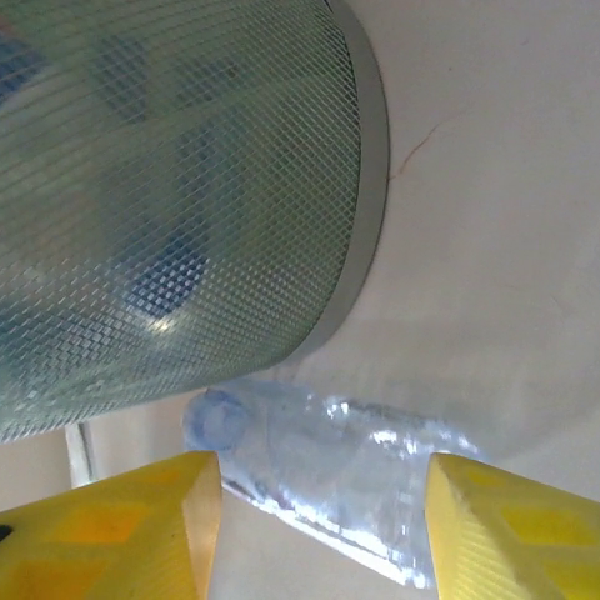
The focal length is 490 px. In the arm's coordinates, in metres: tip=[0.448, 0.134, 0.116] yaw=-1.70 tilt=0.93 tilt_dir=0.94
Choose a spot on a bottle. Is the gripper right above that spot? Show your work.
Bottle: pixel (334, 463)
Going straight down, the gripper lands at: (558, 391)
Error right in the image ≈ -0.075 m
Error up in the image ≈ -0.039 m
Image right, in the arm's axes = (cos(yaw), sin(yaw)) = (cos(-1.70), sin(-1.70)) = (-0.129, -0.992)
Image up, in the arm's axes = (-sin(yaw), cos(yaw)) = (0.992, -0.129)
Move = error right · image right + error up · image up = -0.075 · (-0.129, -0.992) + (-0.039) · (0.992, -0.129) = (-0.029, 0.079) m
New position = tip + move = (0.448, 0.134) + (-0.029, 0.079) = (0.419, 0.213) m
Distance to move = √((-0.029)² + 0.079²) = 0.084 m
Lined up (within 0.02 m)? 0.084 ≥ 0.02, so no
